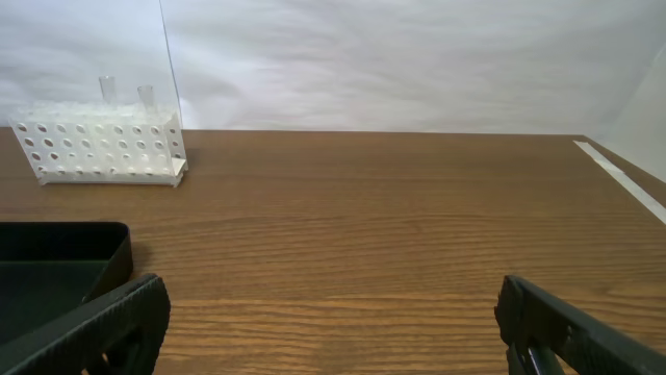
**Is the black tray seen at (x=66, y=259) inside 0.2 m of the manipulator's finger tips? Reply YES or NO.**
NO.

